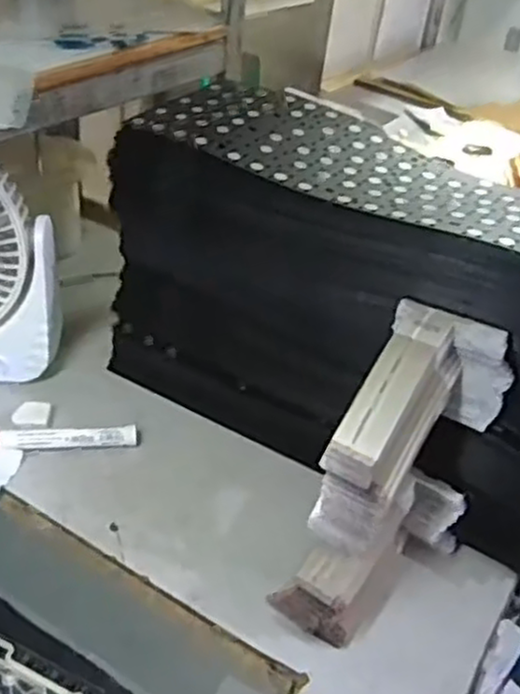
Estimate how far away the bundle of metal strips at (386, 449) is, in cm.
43.4
